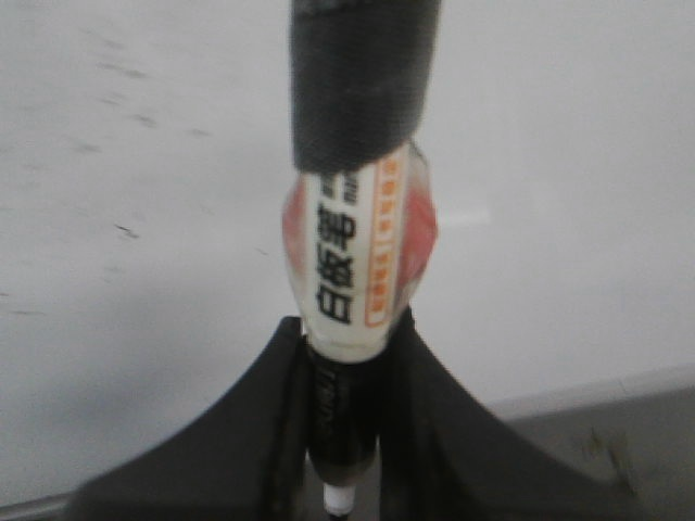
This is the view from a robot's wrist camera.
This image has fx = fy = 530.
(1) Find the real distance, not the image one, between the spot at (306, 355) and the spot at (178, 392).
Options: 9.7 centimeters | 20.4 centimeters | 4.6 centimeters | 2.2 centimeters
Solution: 20.4 centimeters
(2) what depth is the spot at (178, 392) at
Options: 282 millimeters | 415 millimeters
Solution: 282 millimeters
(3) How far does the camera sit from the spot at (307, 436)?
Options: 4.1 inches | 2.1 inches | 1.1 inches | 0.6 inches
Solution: 4.1 inches
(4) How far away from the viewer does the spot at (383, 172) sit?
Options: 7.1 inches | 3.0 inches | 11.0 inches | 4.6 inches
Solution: 3.0 inches
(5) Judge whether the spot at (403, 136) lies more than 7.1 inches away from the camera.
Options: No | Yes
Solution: No
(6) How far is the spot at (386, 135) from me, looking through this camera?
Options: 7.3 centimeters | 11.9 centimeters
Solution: 7.3 centimeters
